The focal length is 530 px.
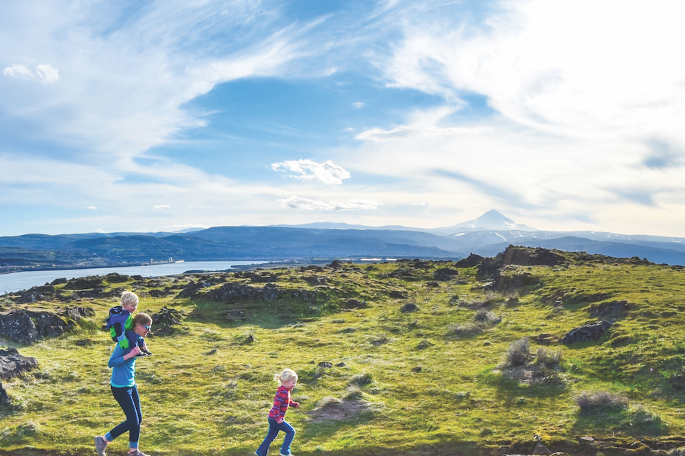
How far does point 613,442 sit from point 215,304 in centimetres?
4458

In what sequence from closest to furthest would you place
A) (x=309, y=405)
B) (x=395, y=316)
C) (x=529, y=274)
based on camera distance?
(x=309, y=405) → (x=395, y=316) → (x=529, y=274)

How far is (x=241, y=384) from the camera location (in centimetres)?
2591

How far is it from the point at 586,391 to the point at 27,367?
27097 millimetres

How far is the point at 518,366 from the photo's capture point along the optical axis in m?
25.5

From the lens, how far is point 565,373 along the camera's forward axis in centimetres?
2421

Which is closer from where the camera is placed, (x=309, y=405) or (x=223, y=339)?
(x=309, y=405)

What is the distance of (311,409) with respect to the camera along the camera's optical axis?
2204cm

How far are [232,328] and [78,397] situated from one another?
22.0m

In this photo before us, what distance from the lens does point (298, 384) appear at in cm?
2563

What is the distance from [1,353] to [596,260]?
72901 millimetres

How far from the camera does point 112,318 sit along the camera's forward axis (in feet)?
48.1

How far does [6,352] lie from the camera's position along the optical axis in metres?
28.0

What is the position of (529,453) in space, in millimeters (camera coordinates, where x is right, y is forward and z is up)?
(6266, 16432, -7607)

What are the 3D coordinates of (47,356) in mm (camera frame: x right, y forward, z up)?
(-17910, 32470, -8208)

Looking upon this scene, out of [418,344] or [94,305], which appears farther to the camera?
[94,305]

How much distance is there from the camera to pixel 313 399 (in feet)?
76.4

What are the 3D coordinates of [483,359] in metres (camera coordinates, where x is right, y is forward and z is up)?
(8.11, 29.16, -7.73)

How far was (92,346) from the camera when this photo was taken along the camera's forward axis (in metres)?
36.4

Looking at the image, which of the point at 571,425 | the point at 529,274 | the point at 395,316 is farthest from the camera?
the point at 529,274

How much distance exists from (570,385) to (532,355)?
3401 mm

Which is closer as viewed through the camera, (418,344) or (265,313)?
(418,344)

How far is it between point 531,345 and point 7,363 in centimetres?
2809
